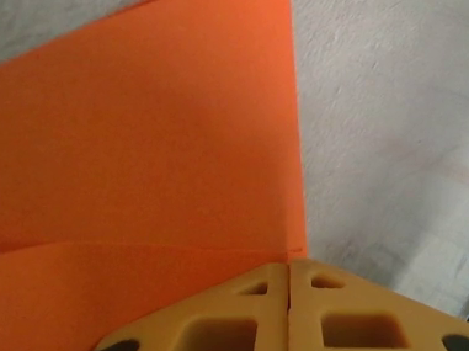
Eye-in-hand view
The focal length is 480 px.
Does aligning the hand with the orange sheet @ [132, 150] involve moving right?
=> no
